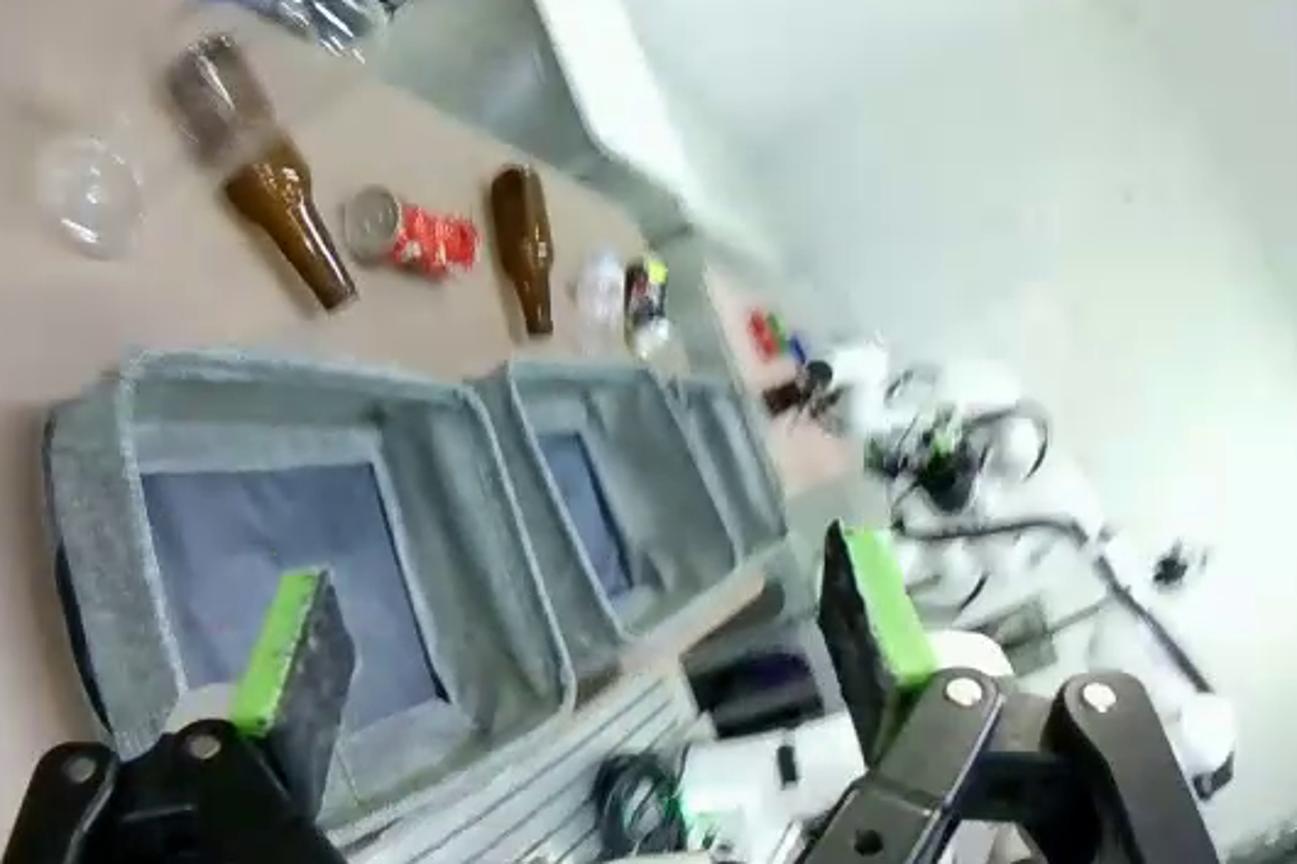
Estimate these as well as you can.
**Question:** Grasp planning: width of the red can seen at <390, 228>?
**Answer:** Roughly 4.8 centimetres

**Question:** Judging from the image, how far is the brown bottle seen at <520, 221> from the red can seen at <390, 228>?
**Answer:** Roughly 25.7 centimetres

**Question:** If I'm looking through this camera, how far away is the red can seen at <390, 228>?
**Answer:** Roughly 64.3 centimetres

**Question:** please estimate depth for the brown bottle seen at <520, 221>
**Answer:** Roughly 88.2 centimetres

